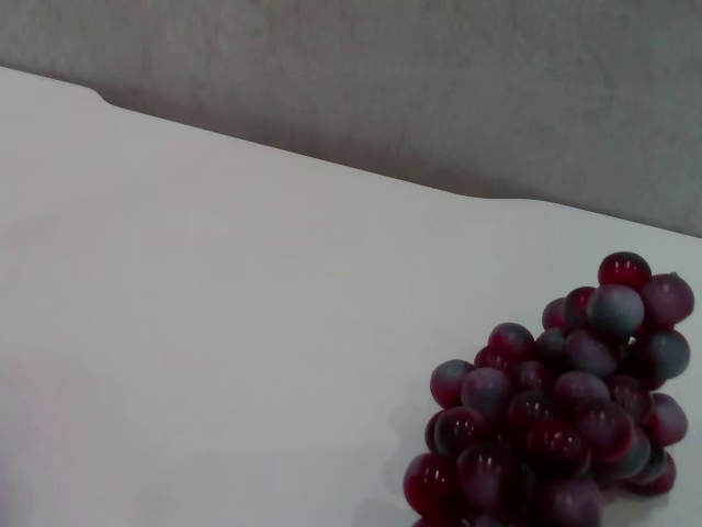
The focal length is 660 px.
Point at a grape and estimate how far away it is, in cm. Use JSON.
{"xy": [666, 295], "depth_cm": 22.4}
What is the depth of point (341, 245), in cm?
39.5
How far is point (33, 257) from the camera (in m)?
0.360
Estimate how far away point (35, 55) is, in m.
0.655
